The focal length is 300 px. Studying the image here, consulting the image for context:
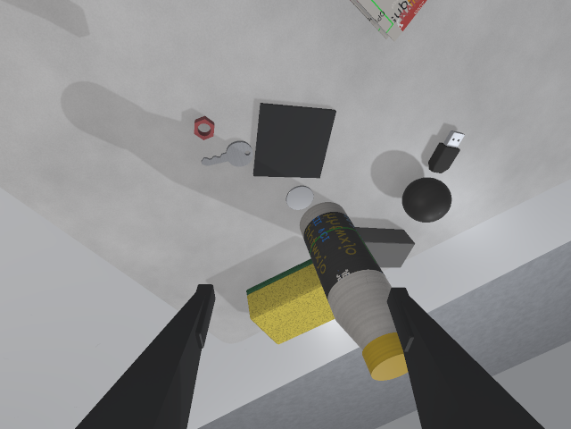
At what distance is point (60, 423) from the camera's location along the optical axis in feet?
1.315

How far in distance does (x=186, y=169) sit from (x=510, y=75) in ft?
0.850

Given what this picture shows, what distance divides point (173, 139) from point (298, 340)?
12.06 inches

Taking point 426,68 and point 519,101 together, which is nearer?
point 426,68

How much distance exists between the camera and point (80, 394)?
14.63 inches

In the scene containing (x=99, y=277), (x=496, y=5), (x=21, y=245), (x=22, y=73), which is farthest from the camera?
(x=99, y=277)

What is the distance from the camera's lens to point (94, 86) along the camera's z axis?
0.594 ft

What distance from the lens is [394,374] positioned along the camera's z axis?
7.21 inches

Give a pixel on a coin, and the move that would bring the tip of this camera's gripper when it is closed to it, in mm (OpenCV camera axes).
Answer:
(300, 197), offset (4, -54, 106)

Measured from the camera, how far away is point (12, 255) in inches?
9.38

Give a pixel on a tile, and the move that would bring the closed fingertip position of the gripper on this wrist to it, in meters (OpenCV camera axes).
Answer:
[292, 140], offset (-0.003, -0.094, 0.070)

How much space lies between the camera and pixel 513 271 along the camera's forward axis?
2.264m

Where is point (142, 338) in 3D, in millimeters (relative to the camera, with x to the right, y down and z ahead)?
(-157, 135, 332)

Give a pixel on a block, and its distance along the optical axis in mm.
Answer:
[387, 245], 289 mm

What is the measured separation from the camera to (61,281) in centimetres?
26.4

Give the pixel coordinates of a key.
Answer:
(233, 155)

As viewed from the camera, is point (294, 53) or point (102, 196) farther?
point (102, 196)

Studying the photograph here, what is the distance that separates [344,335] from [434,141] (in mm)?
286

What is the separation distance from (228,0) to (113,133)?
0.357ft

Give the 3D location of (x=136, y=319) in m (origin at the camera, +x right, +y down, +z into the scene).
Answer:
(-0.154, 0.108, 0.312)

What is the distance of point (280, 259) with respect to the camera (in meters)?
0.303

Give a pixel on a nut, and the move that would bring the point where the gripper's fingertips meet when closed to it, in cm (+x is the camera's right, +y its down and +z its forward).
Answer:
(201,133), offset (-6.6, -9.5, 5.3)

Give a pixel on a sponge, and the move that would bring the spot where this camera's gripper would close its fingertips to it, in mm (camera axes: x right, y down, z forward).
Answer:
(289, 303), offset (-4, 45, 135)
